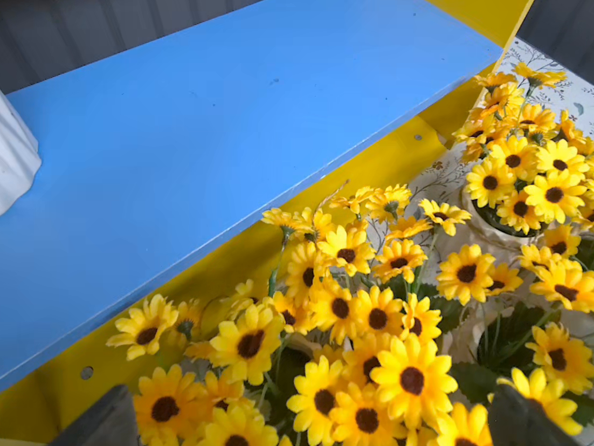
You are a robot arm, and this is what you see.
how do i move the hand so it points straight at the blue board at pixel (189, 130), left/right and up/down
left: 9.1 cm, up: 0.5 cm
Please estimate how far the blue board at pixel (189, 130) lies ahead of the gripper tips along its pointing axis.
20.5 cm
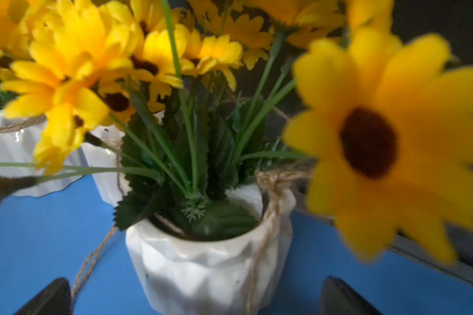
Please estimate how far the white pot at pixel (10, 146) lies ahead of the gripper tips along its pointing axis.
12.5 cm
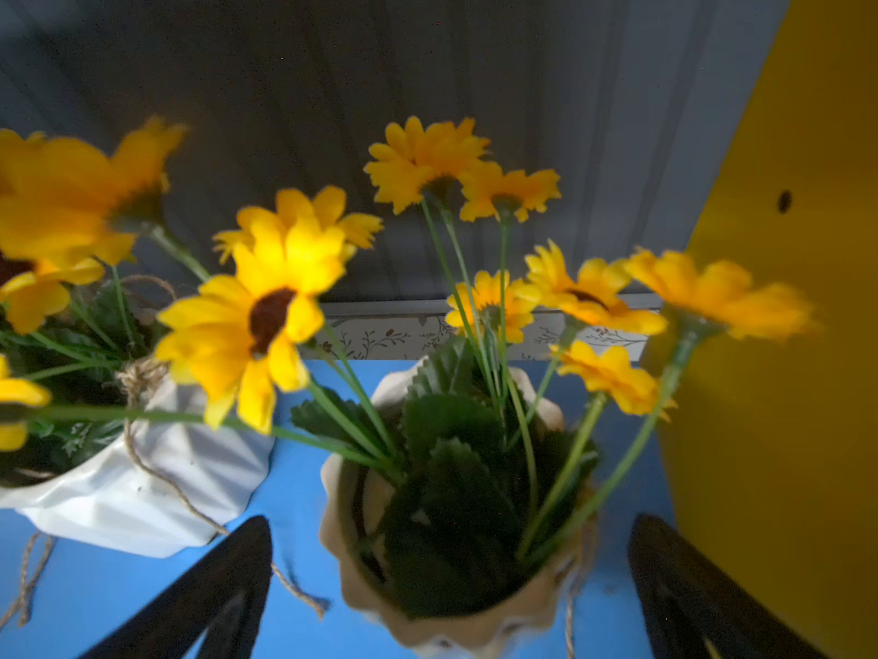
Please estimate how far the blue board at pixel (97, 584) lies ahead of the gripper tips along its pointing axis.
4.8 cm
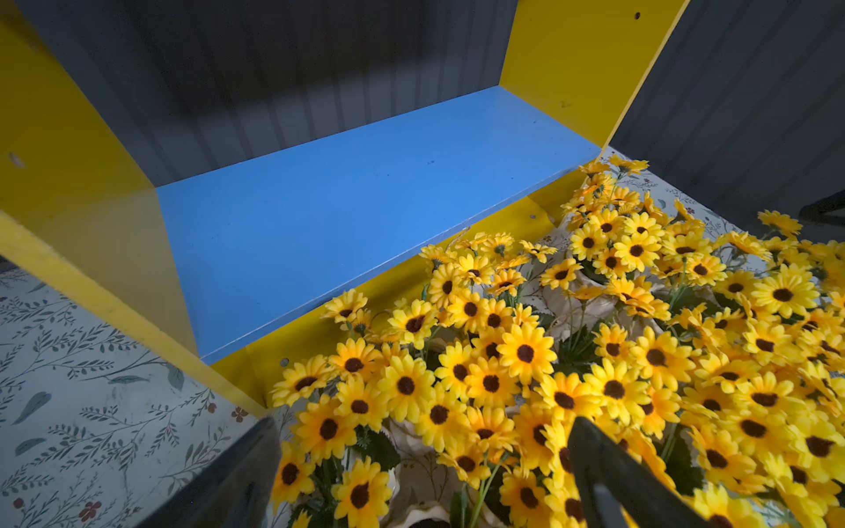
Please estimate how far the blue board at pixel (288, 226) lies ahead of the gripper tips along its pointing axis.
20.3 cm
